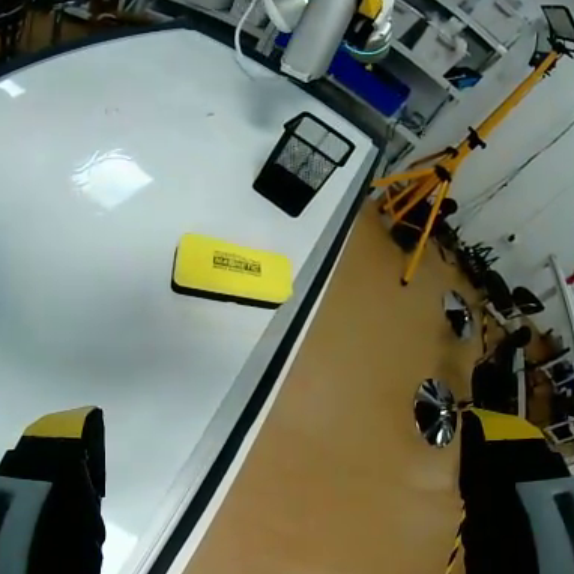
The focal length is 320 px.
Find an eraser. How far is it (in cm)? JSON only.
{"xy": [230, 271], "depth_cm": 27.6}
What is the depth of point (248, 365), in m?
0.268
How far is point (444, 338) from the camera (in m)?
1.737
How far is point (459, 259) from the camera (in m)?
2.375
